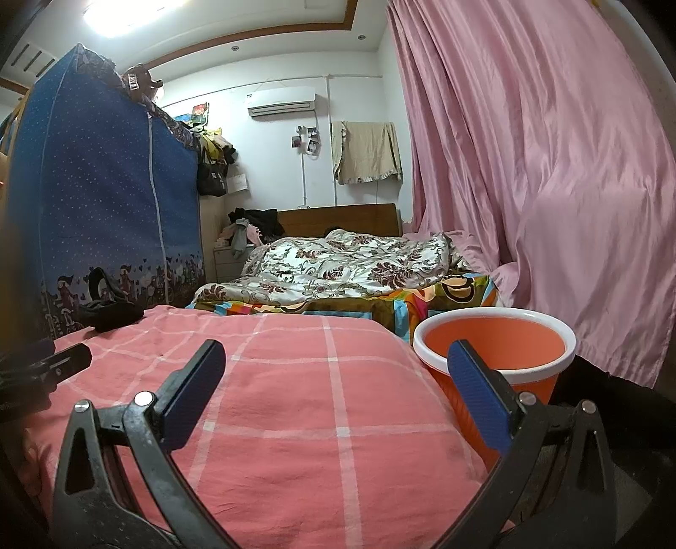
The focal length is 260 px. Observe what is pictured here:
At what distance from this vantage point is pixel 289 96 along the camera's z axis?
2470mm

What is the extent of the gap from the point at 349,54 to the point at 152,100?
272.7 cm

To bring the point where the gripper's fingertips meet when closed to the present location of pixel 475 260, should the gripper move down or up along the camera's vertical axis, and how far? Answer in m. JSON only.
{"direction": "up", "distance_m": 0.075}

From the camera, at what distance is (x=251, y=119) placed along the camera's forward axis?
8.609 feet

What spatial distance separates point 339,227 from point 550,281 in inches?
92.06

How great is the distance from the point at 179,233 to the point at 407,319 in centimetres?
150.8

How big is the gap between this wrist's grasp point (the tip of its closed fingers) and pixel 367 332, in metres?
0.244

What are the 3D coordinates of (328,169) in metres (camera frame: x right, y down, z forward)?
(-0.043, -1.099, 2.757)

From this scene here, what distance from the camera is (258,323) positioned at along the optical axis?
403 mm

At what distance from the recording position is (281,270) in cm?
141.3

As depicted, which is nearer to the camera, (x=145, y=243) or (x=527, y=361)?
(x=527, y=361)

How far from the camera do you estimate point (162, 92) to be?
1.155m

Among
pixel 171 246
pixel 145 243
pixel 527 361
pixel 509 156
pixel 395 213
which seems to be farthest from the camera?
pixel 395 213

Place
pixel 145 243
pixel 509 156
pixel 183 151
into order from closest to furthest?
pixel 509 156, pixel 145 243, pixel 183 151

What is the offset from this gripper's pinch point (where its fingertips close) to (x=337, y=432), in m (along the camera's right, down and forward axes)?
(0.002, 0.087, 0.038)

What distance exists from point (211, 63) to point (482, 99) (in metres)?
3.467

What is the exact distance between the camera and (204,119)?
2568 millimetres

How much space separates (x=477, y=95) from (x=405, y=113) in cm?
134.0

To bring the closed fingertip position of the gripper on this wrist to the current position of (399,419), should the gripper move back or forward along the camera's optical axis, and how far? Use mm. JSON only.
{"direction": "forward", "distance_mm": 49}

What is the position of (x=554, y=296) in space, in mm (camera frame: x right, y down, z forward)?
(559, 70, 475)

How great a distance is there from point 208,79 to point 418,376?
3945 mm

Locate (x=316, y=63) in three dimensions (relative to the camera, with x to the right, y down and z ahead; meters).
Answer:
(-0.214, -2.657, 2.588)

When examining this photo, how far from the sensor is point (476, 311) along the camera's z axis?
0.462m

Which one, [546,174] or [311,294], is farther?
[311,294]

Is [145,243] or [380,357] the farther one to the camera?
[145,243]

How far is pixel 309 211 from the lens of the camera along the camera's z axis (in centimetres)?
273.4

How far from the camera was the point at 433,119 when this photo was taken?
148.2cm
